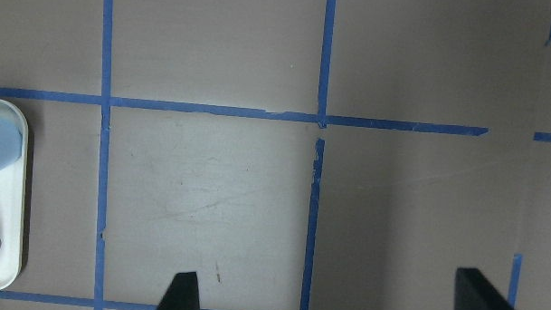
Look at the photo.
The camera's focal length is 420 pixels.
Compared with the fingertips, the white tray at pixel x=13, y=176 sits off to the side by 32.4 centimetres to the left.
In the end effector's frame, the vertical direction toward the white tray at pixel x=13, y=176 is down.
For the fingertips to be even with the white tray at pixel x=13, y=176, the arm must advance 30.0 centimetres.
